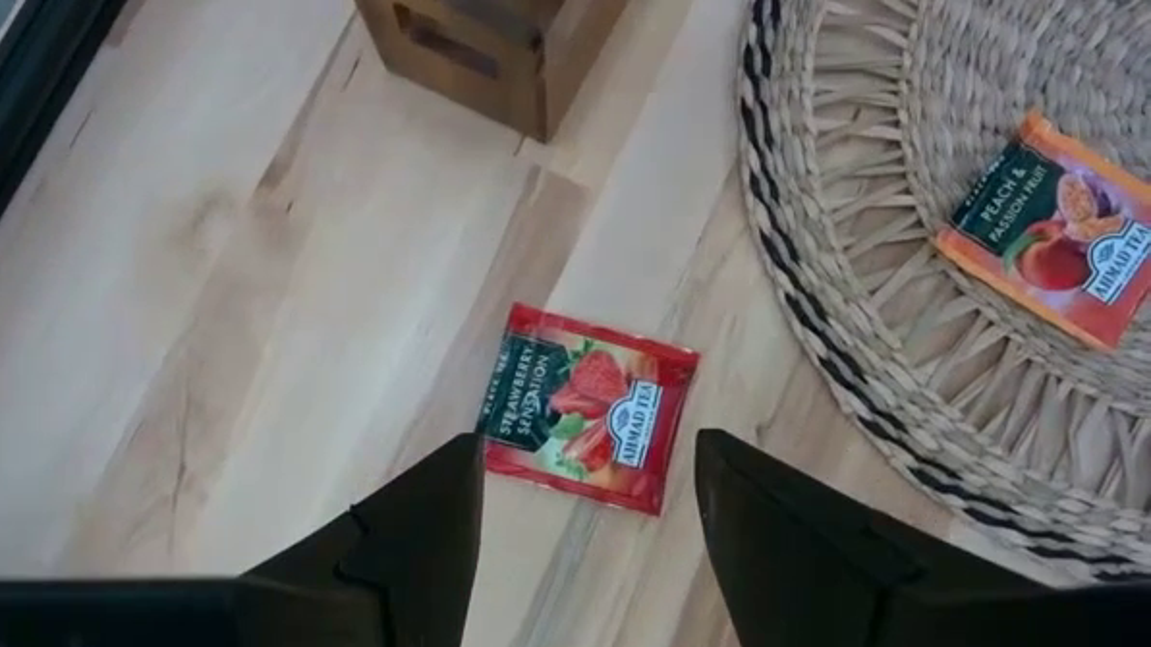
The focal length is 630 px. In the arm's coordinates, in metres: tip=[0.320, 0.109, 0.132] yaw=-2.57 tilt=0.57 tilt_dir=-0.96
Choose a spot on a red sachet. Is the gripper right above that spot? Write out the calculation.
Red sachet: at (584, 404)
Going straight down, the gripper lands at: (573, 479)
Error right in the image ≈ 0.004 m
Error up in the image ≈ 0.028 m
Image right, in the arm's axes = (cos(yaw), sin(yaw)) = (cos(-2.57), sin(-2.57)) = (-0.841, -0.541)
Image up, in the arm's axes = (-sin(yaw), cos(yaw)) = (0.541, -0.841)
Move = error right * image right + error up * image up = 0.004 * (-0.841, -0.541) + 0.028 * (0.541, -0.841) = (0.012, -0.026) m
New position = tip + move = (0.320, 0.109) + (0.012, -0.026) = (0.332, 0.083) m
Length of the move = sqrt(0.012^2 + (-0.026)^2) = 0.029 m
Lined up (within 0.02 m)? 0.029 >= 0.02, so no
